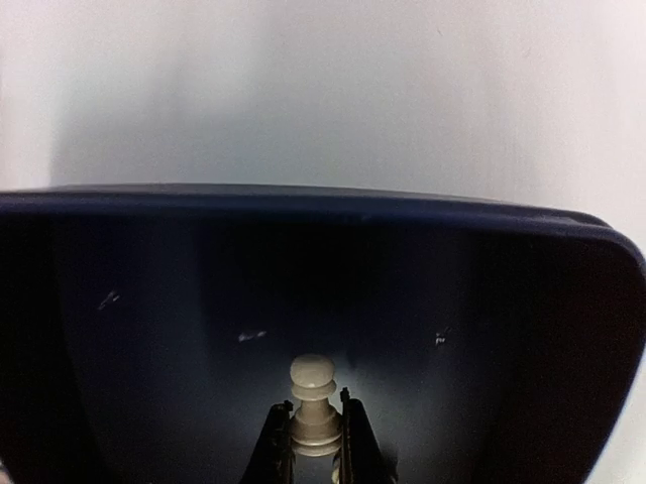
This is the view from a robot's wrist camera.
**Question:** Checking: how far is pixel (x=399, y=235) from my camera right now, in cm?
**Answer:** 10.6 cm or so.

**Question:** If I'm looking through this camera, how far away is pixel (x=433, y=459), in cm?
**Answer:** It's about 11.8 cm away.

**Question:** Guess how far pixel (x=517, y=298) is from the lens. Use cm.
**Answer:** It's about 10.3 cm away.

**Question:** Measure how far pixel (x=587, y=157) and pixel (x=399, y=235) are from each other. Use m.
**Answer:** They're about 0.079 m apart.

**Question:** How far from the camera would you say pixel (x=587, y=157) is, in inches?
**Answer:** Close to 3.8 in.

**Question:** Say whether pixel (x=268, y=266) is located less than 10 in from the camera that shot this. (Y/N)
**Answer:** Y

